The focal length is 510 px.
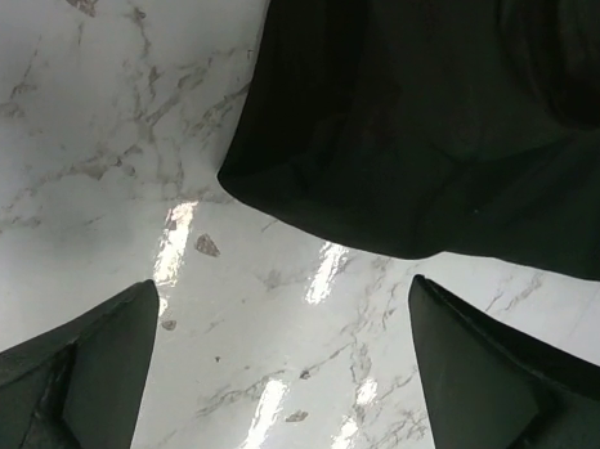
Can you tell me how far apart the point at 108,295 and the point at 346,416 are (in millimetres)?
138

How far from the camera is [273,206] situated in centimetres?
17.1

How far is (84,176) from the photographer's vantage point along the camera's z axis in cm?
14.8

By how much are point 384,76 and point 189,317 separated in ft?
0.358

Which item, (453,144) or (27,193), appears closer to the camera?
(27,193)

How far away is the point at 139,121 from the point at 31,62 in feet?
0.104

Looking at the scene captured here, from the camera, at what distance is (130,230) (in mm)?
161

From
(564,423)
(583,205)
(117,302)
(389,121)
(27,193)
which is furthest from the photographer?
(583,205)

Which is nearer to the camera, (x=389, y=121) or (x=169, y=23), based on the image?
(x=169, y=23)

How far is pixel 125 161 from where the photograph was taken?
0.496 ft

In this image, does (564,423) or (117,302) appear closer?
(564,423)

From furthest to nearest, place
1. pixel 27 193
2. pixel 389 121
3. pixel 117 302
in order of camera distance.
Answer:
pixel 389 121
pixel 27 193
pixel 117 302

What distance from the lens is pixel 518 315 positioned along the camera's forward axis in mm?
271

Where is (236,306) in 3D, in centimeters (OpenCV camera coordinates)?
(-2.4, 3.1, 19.1)

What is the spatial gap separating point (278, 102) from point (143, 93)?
41 mm

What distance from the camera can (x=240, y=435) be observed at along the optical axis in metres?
0.222

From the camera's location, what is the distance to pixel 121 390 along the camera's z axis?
0.115m

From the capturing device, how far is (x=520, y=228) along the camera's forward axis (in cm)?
22.4

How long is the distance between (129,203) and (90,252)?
0.020 meters

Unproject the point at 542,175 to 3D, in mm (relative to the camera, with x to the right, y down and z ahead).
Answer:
(103, -21, 217)

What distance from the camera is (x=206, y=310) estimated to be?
186 millimetres

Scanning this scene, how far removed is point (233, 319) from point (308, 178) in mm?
64

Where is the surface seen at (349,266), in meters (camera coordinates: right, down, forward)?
(0.020, 0.017, 0.206)
